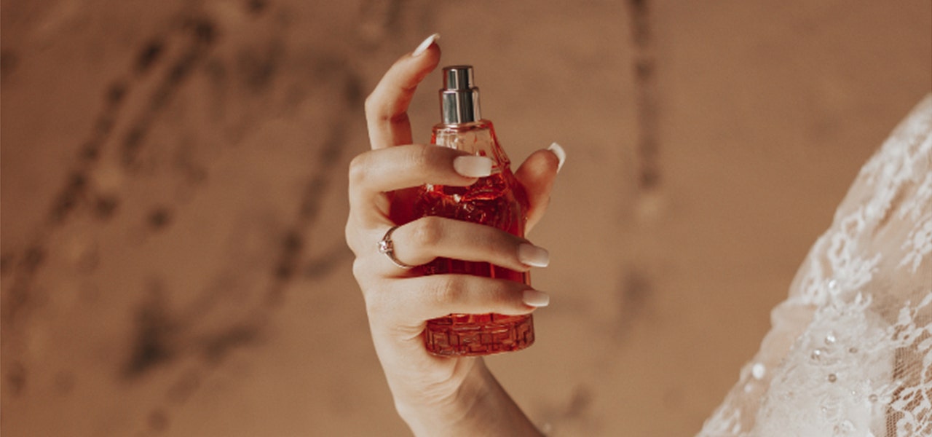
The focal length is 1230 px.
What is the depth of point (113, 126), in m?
0.700
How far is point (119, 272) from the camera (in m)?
0.710
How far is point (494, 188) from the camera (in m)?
0.526
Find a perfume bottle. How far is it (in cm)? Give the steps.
Location: (475, 207)
Edges: (461, 65), (481, 353)
Apparent size = sqrt((481 - 461)^2 + (353 - 65)^2) = 289 px
True size ≈ 12.3 cm
Depth = focal length * true size / apparent size = 1230 * 12.3 / 289 = 52.3 cm
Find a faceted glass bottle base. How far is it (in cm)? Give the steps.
Location: (478, 333)
Edges: (424, 337), (533, 331)
Apparent size = sqrt((533 - 424)^2 + (337 - 331)^2) = 109 px
True size ≈ 4.7 cm
Depth = focal length * true size / apparent size = 1230 * 4.7 / 109 = 53.0 cm
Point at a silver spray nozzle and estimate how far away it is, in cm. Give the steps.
Location: (459, 95)
Edges: (458, 65), (460, 122)
Apparent size = sqrt((460 - 458)^2 + (122 - 65)^2) = 57 px
True size ≈ 2.4 cm
Depth = focal length * true size / apparent size = 1230 * 2.4 / 57 = 51.8 cm
